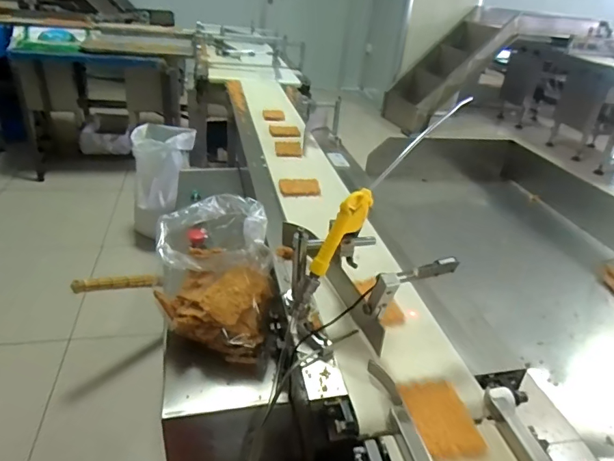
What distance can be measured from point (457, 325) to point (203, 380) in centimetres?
38.3

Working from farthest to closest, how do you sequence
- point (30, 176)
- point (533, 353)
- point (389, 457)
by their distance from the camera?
point (30, 176) → point (533, 353) → point (389, 457)

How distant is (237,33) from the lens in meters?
2.42

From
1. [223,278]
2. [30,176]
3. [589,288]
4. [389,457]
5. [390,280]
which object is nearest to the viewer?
[389,457]

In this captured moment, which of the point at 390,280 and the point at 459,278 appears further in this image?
the point at 459,278

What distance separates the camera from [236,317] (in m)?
0.67

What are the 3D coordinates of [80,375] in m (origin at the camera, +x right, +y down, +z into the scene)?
(-0.685, 0.437, 1.356)

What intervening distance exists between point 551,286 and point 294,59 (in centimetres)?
170.0

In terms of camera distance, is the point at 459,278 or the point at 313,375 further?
the point at 459,278

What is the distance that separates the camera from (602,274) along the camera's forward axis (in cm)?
79.3

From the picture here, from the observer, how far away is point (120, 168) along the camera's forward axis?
2618 millimetres

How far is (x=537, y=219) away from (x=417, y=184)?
279 mm

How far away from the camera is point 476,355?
23.47 inches

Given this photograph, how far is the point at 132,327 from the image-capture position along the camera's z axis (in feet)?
4.73

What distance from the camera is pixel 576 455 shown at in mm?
488

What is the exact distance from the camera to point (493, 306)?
27.60 inches

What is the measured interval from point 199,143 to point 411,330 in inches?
70.05

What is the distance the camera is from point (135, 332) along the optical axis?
143.3 cm

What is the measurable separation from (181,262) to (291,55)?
1.75 m

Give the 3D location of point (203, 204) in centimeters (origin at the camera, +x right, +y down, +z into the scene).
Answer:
(-17.1, -4.3, 73.9)

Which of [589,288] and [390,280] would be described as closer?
[390,280]

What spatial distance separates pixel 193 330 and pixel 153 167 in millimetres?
1299

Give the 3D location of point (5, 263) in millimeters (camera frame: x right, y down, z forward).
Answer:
(-1182, 130, 1760)
